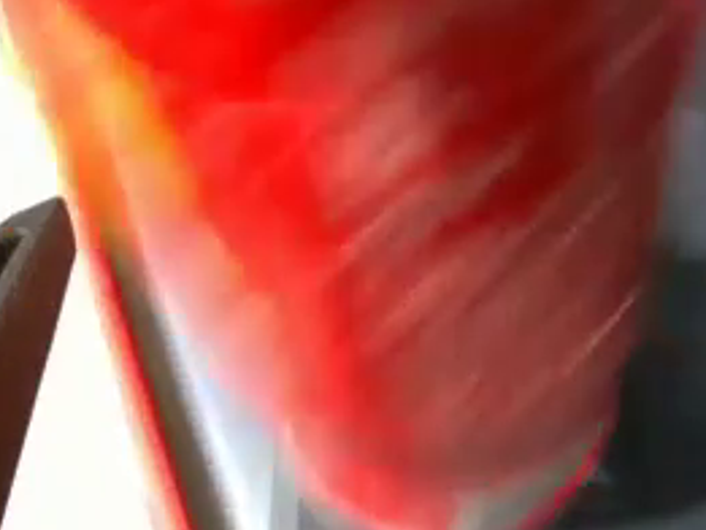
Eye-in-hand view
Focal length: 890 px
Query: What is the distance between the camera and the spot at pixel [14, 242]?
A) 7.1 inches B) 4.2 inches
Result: B) 4.2 inches
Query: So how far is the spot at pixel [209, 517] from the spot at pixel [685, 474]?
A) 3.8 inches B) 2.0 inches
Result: A) 3.8 inches
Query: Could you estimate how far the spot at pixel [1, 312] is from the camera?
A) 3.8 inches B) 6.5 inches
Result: A) 3.8 inches
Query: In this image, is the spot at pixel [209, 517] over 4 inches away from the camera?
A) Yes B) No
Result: A) Yes
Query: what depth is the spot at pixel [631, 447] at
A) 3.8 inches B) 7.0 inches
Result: B) 7.0 inches
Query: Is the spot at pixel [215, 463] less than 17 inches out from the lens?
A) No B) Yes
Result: B) Yes
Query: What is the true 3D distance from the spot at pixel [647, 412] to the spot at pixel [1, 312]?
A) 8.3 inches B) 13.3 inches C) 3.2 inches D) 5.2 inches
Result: D) 5.2 inches
